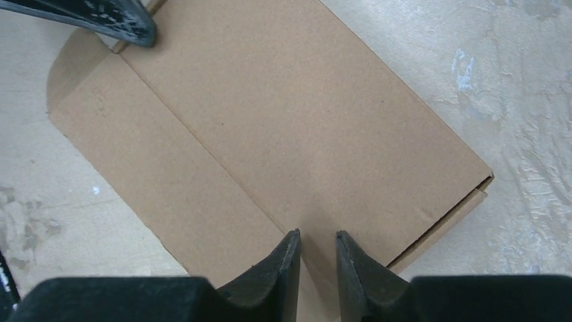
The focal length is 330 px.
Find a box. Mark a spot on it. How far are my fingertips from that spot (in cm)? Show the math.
Where the fingertips would meet: at (318, 227), depth ~ 14.8 cm
Box: at (252, 129), depth ~ 15.8 cm
Forward = object depth - fingertip depth = 15.8 - 14.8 = 1.0 cm
Right of the fingertips ~ -3.2 cm
Down from the fingertips ~ -4.5 cm
Total distance = sqrt(forward**2 + right**2 + down**2) = sqrt(1.0**2 + (-3.2)**2 + (-4.5)**2) = 5.6 cm
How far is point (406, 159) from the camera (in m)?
0.15
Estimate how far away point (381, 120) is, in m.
0.15
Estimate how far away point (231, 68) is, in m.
0.16
